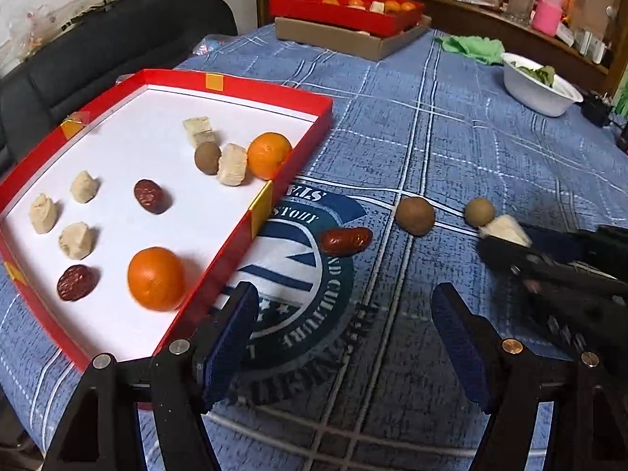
Who is nearer to the camera, the brown round fruit located at (415,214) or the red tray located at (303,5)?
1: the red tray 2: the brown round fruit
2
Checking: how far is the brown date located at (337,242) from my camera right now?
1: 29.1 cm 2: 16.3 cm 3: 51.9 cm
2
What's the depth of the white bowl located at (550,101) in this frame?
1: 67.3 cm 2: 31.3 cm 3: 45.9 cm 4: 98.8 cm
2
How long does the brown date located at (337,242) measure from end to end?
1: 1.9 cm 2: 3.0 cm
2
